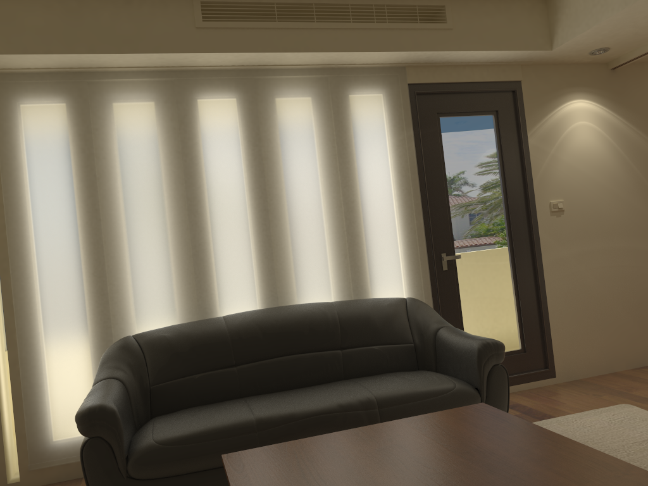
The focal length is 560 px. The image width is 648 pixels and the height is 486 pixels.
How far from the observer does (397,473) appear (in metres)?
1.87

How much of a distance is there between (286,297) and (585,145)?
2841mm

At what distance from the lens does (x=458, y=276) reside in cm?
439

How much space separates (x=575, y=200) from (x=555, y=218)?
0.24 meters

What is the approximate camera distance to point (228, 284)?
384 cm

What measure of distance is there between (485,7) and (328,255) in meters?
2.18

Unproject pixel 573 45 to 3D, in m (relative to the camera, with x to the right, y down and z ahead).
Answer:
(1.88, -1.49, 4.25)

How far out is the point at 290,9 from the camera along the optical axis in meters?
3.76

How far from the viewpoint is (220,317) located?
357 cm

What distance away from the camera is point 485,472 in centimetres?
180

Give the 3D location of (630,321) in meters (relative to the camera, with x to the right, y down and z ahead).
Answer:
(2.59, 0.66, 4.74)

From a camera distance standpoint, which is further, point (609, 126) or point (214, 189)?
point (609, 126)

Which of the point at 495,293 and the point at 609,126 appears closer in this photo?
the point at 495,293

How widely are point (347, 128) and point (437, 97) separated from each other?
819 mm

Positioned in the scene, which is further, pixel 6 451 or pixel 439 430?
pixel 6 451

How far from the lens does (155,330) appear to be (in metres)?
3.49

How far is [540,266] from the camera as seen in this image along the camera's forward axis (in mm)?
4527

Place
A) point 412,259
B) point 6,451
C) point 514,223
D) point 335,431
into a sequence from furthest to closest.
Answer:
point 514,223 > point 412,259 > point 6,451 > point 335,431

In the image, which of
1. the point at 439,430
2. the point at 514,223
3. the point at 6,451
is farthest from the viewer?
the point at 514,223

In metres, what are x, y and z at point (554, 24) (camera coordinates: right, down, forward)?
(1.75, -1.66, 4.25)

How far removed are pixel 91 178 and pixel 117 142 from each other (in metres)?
0.29

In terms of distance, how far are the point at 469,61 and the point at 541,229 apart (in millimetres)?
1458

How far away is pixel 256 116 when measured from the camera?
13.0 feet
